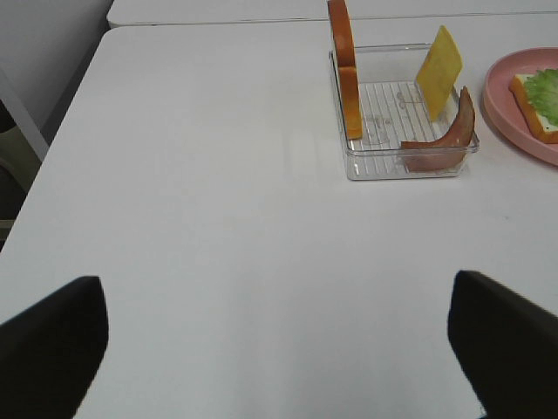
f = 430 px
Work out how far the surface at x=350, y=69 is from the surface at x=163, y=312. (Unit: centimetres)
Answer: Somewhere around 29.3 cm.
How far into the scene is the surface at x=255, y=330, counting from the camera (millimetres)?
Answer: 366 mm.
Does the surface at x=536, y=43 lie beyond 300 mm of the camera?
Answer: yes
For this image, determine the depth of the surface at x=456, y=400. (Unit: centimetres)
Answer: 32.7 cm.
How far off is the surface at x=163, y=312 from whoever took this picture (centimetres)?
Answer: 38.0 cm from the camera.
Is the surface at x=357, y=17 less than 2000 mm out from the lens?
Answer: yes
